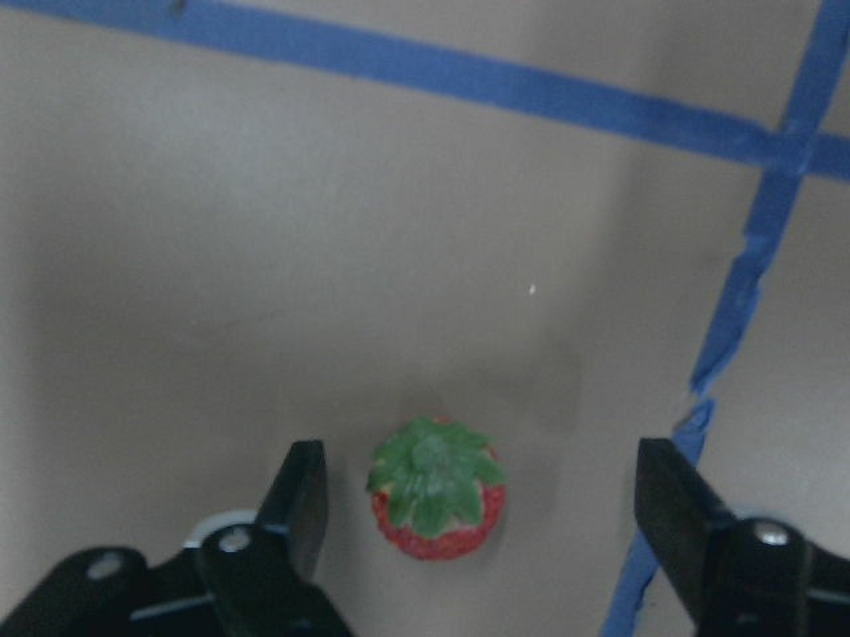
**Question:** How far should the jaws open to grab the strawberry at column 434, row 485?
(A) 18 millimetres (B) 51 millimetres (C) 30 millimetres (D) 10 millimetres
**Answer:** (C)

